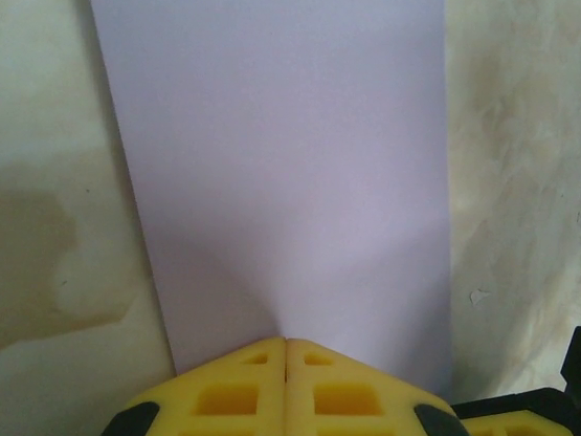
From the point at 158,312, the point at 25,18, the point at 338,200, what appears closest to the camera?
the point at 25,18

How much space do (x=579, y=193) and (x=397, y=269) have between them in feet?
0.533

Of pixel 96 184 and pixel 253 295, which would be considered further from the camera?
pixel 253 295

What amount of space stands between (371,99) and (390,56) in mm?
13

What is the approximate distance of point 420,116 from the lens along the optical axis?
0.385ft

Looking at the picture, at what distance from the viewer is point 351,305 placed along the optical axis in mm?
111

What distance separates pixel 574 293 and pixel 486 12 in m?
0.191

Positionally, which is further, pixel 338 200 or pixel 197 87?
pixel 338 200

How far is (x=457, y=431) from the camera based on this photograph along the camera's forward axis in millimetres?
59

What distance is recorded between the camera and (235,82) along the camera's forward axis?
77 millimetres

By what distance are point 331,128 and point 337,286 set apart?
40 mm

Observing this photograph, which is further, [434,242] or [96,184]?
[434,242]

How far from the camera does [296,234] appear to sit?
0.307 feet

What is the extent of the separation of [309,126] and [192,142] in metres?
0.029

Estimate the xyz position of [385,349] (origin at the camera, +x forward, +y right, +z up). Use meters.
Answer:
(0.125, 0.029, -0.040)

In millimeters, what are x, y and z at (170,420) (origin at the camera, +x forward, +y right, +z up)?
(60, -18, -30)

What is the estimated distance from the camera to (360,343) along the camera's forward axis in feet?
0.381

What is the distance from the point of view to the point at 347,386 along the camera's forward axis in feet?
0.239

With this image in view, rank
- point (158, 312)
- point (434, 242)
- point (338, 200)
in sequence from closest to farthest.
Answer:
point (158, 312) → point (338, 200) → point (434, 242)

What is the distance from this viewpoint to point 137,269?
0.232 ft

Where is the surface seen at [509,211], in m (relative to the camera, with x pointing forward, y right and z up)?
(0.167, 0.088, 0.003)

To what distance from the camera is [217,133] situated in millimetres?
76

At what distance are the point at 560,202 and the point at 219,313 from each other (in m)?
0.195
